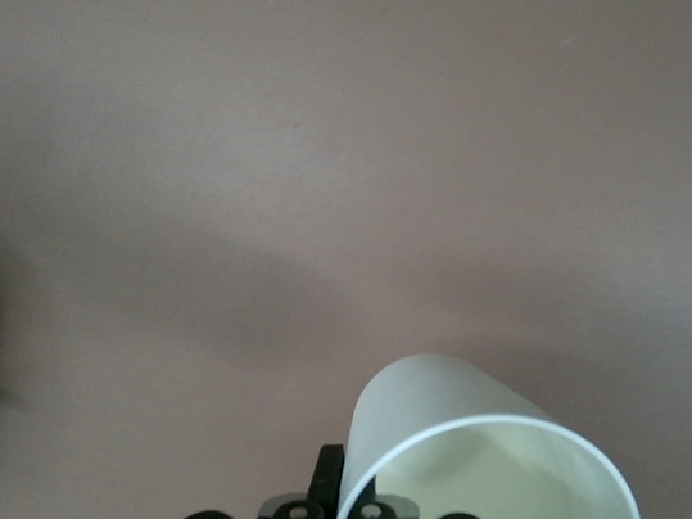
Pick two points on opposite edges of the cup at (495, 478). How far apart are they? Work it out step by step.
Actual span ≈ 7.3 cm
Edges: (342, 479), (622, 478)
Apparent span = √((622 − 342)² + (479 − 478)²) = 280 px
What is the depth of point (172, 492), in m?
0.347
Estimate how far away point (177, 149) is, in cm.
31.0
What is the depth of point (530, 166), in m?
0.296
